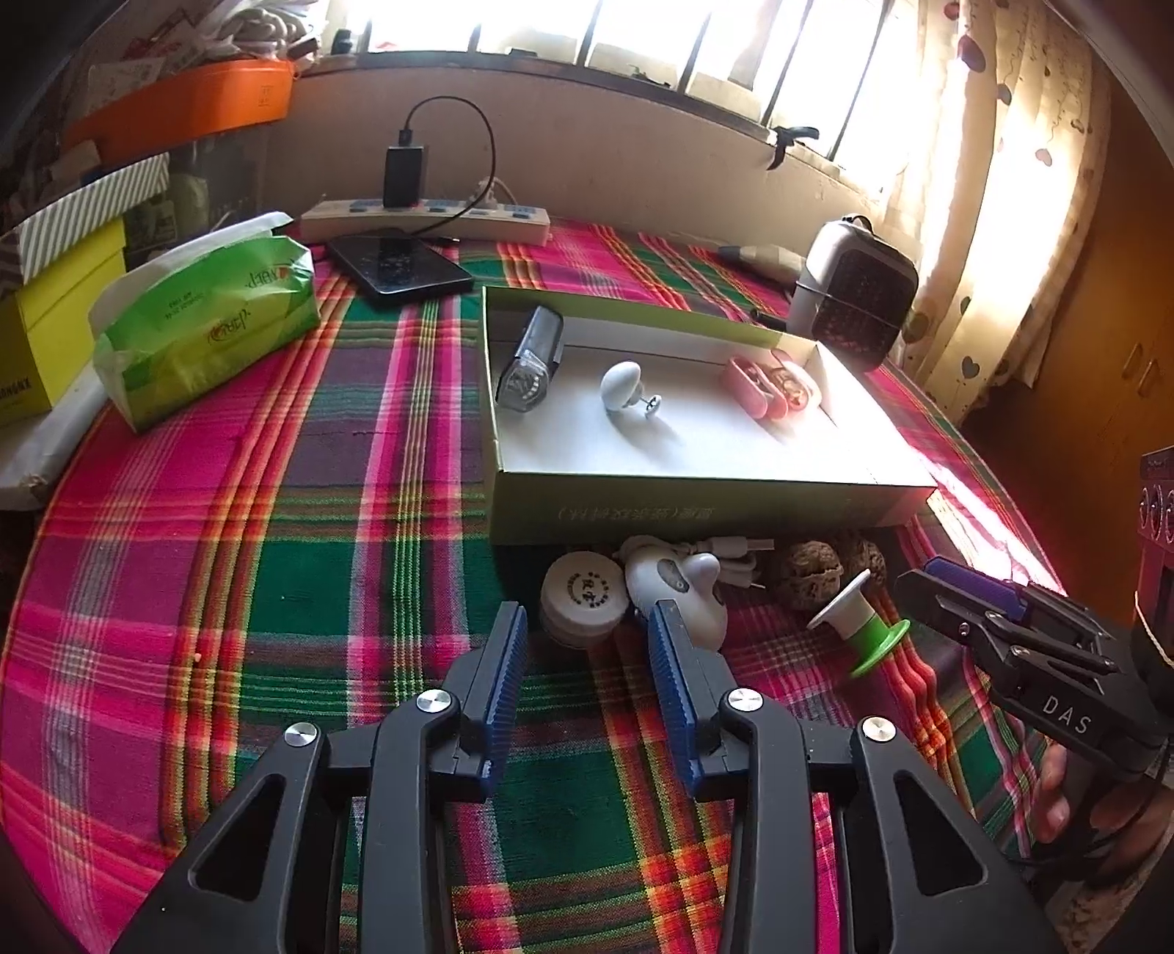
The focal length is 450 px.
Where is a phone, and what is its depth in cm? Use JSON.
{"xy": [400, 267], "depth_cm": 28.0}
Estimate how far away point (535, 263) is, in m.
0.344
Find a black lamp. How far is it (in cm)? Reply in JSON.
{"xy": [529, 360], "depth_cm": 19.1}
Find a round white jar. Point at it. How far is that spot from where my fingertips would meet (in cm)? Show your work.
Where the fingertips would meet: pixel (585, 617), depth ≈ 13.1 cm
Round white jar: pixel (582, 605), depth ≈ 13.1 cm
Ahead = object depth - fingertip depth = 13.1 - 13.1 = 0.0 cm
Right of the fingertips ≈ -0.1 cm
Down from the fingertips ≈ -0.4 cm
Straight-line distance = sqrt(ahead^2 + right^2 + down^2) = sqrt(0.0^2 + (-0.1)^2 + (-0.4)^2) = 0.4 cm
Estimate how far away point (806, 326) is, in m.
0.348
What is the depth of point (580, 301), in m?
0.241
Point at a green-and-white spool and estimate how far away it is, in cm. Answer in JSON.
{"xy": [858, 624], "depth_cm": 14.3}
